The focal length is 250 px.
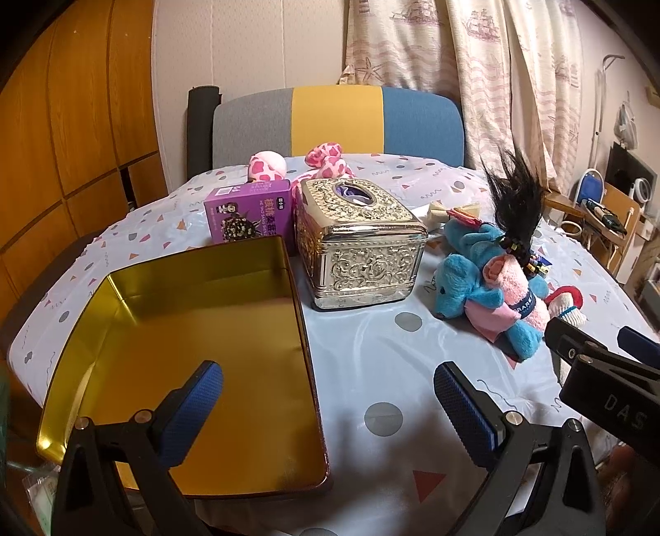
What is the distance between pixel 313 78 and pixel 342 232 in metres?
1.185

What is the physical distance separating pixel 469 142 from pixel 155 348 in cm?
122.0

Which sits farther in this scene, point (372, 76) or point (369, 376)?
point (372, 76)

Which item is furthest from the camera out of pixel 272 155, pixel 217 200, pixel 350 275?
pixel 272 155

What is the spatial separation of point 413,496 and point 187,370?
223 mm

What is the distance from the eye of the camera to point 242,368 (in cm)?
21.5

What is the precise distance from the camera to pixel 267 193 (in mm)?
297

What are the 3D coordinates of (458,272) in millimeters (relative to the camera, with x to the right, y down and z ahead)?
(134, -15, 237)

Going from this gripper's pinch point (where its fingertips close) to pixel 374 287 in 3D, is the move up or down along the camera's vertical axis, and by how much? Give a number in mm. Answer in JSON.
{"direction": "up", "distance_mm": 34}

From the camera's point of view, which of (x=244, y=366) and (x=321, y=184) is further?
(x=321, y=184)

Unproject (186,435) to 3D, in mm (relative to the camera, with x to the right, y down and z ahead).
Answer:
(-50, 52, 68)

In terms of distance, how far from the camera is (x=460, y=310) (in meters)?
0.247

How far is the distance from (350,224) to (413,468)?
20.7 centimetres

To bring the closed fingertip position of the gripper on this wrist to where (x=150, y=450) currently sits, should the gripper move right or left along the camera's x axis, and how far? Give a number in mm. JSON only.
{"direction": "left", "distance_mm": 49}

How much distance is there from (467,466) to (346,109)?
3.578ft

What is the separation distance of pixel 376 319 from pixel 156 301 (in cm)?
28.5

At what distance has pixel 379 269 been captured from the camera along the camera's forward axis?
249mm

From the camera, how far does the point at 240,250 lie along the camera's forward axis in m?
0.304

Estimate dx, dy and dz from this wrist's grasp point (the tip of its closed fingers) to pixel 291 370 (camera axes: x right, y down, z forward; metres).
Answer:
(-0.031, 0.039, 0.084)

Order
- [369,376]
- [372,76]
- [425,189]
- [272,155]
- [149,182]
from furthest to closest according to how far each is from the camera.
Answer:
[149,182]
[372,76]
[425,189]
[272,155]
[369,376]

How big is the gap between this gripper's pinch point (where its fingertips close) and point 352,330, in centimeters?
12.4

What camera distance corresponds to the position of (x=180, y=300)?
0.288 m

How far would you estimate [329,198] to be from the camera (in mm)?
258

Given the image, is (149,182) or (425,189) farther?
(149,182)

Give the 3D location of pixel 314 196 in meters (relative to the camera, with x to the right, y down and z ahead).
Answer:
(-0.014, -0.099, 0.266)

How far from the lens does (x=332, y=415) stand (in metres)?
0.181

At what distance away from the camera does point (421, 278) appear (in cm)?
32.1
